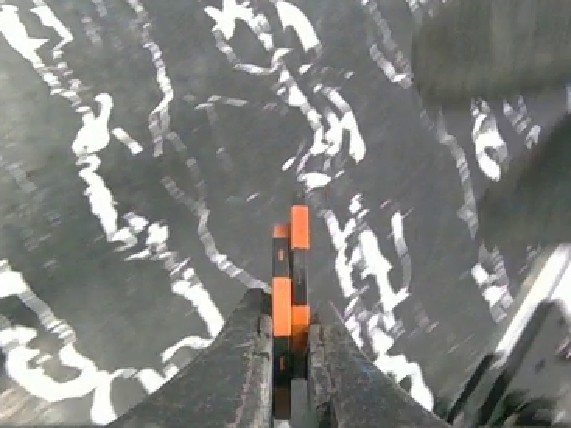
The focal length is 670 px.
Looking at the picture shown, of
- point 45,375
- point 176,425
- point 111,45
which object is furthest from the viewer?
point 111,45

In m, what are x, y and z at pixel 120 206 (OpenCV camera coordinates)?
(-0.055, -0.003, 0.228)

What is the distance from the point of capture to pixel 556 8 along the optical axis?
81 millimetres

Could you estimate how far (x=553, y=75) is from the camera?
8.2cm

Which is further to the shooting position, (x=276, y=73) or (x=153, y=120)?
(x=276, y=73)

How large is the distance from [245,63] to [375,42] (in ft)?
0.29

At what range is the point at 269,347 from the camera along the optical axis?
11.1 centimetres

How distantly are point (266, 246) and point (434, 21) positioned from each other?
18.4 cm

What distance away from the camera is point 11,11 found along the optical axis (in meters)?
0.21

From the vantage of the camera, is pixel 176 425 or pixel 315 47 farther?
pixel 315 47

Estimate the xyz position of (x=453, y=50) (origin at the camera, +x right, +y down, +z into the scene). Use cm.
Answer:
(2.1, -2.1, 8.6)

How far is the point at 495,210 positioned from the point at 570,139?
0.96 inches

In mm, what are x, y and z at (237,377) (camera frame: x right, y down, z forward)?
(-7, 23, 95)

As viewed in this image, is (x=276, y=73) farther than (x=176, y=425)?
Yes

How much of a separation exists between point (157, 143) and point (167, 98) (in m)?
0.02

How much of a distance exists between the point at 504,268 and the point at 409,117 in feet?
0.35

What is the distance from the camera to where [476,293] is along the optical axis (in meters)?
0.36

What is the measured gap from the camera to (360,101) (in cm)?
32.0

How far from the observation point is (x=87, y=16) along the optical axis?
0.23m

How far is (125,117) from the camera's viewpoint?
23.5cm

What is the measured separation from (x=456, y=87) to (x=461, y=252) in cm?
28.0

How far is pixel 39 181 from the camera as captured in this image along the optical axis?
211 mm

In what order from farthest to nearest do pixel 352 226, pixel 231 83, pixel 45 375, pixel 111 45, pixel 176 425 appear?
pixel 352 226
pixel 231 83
pixel 111 45
pixel 45 375
pixel 176 425
